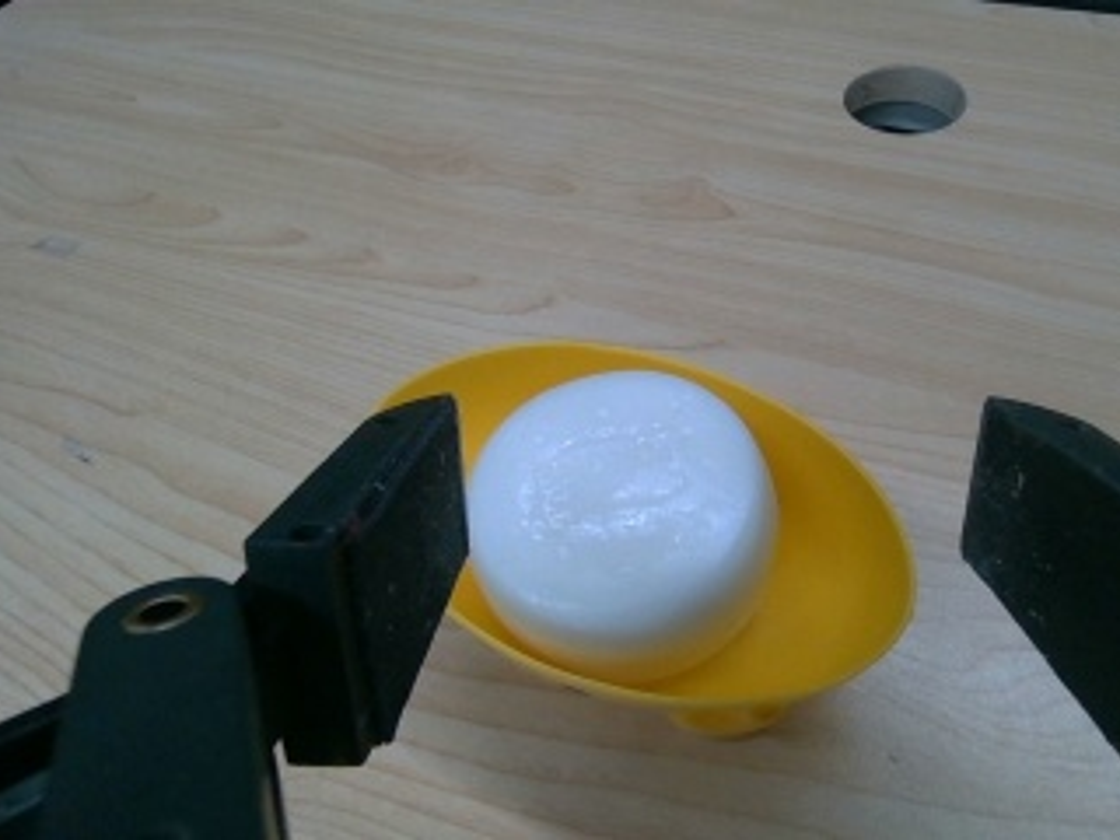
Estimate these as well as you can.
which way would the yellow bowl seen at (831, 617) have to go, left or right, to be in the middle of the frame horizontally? Left
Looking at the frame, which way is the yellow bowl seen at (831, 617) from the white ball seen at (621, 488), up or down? Down
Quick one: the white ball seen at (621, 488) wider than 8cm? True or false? False
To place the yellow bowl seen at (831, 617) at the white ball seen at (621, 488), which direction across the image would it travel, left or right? Left
